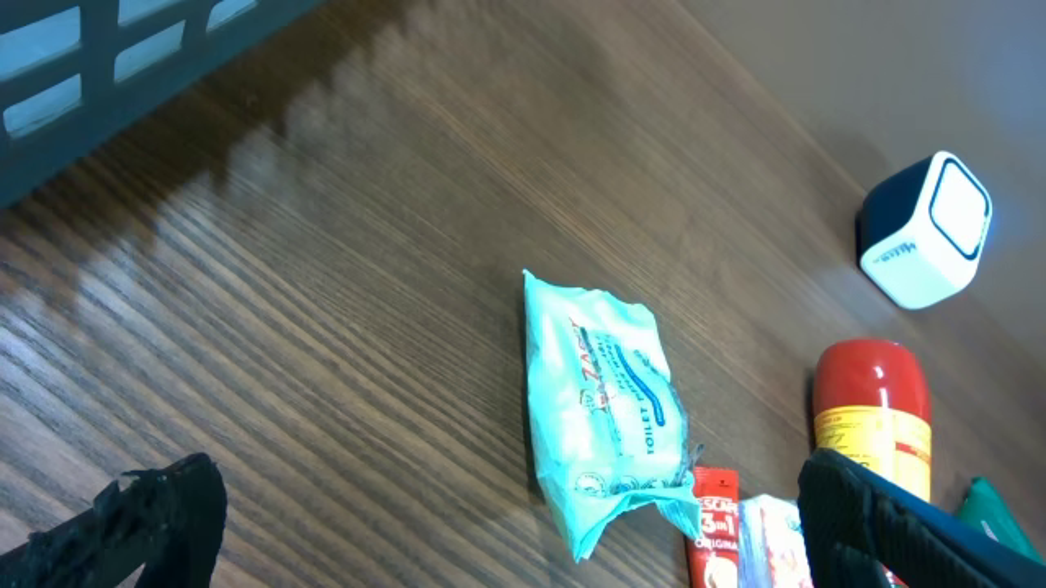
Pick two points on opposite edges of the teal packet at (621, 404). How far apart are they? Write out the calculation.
Actual size ≈ 6.4 cm
Endpoints: (529, 418), (677, 397)
Size in pixels = √((677 - 529)² + (418 - 397)²) = 149 px
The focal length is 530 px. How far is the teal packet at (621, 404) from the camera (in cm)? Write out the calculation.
Distance = focal length × actual size / size in pixels = 530 × 6.4 / 149 = 22.8 cm
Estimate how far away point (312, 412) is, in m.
0.19
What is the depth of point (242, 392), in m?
0.18
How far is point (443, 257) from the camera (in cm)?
24.6
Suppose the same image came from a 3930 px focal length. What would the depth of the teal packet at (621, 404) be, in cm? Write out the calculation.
Distance = focal length × actual size / size in pixels = 3930 × 6.4 / 149 = 168.8 cm
